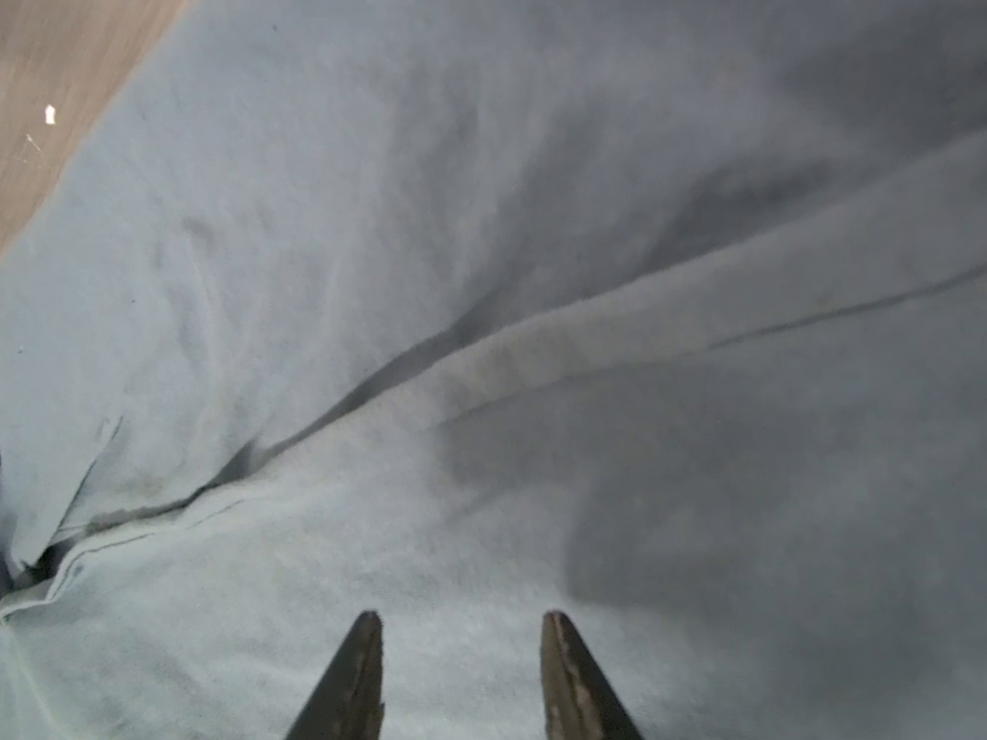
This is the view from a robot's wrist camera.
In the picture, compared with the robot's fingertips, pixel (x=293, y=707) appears lower.
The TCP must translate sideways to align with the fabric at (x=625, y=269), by 3.2 cm to the right.
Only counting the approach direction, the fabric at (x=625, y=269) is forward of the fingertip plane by 3.0 cm.
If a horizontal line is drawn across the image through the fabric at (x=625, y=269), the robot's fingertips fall below it.
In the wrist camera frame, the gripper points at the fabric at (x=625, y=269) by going up.
